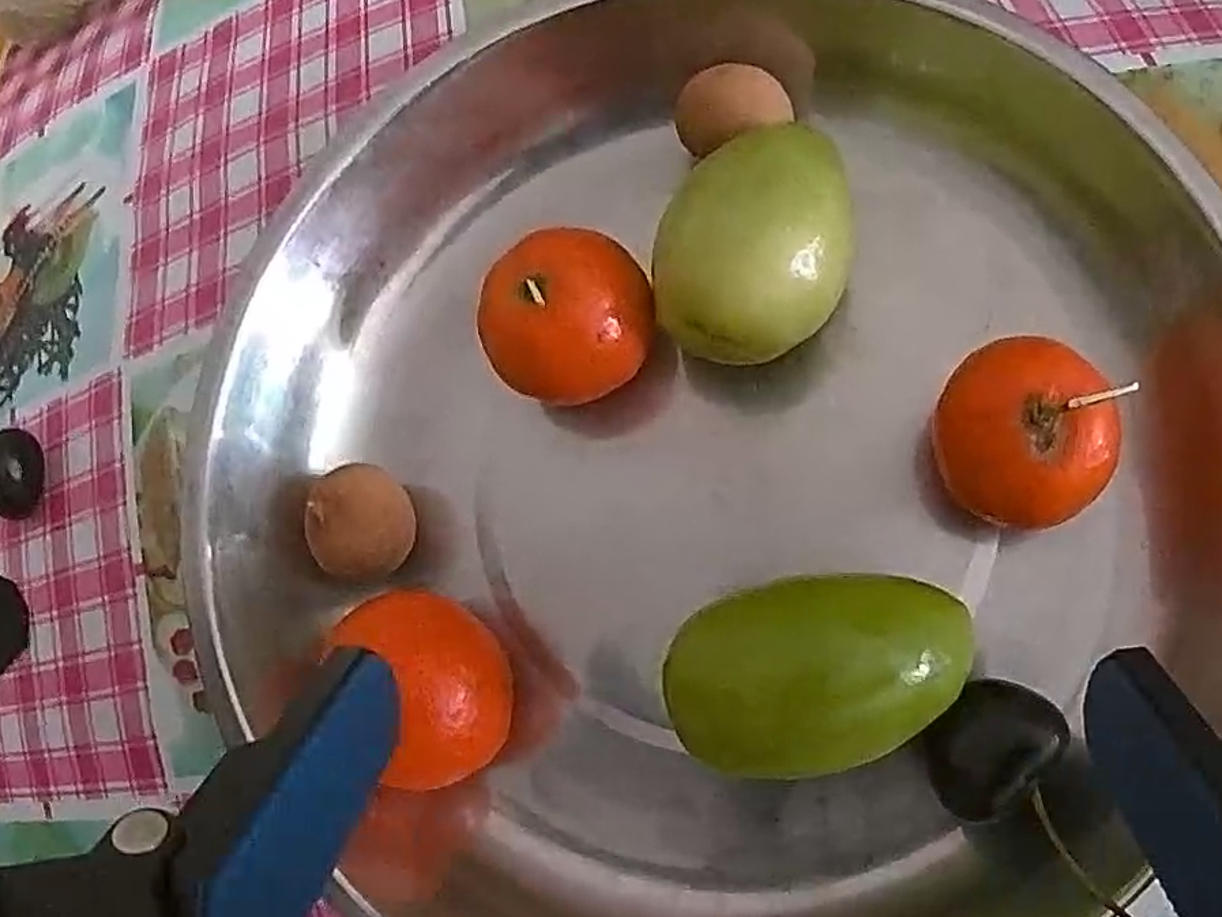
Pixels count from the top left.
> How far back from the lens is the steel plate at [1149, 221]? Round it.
Approximately 16 centimetres.
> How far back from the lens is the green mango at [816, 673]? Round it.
Approximately 14 centimetres.
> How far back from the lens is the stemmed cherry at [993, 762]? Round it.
Approximately 14 centimetres.
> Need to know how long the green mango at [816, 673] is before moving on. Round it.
Approximately 5 centimetres.
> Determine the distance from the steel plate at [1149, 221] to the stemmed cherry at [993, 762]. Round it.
Approximately 12 centimetres.
